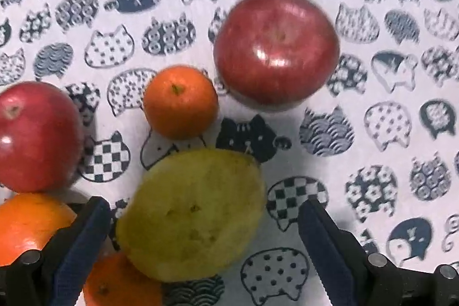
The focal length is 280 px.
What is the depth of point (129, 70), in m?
0.197
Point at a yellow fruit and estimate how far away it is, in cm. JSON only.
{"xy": [193, 215], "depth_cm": 11.0}
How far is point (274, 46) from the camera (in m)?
0.133
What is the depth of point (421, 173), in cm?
15.3
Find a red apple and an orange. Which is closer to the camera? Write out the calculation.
Red apple: at (31, 128), depth ~ 12.6 cm
Orange: at (181, 97), depth ~ 14.9 cm
Comparison: 12.6 < 14.9
Answer: red apple
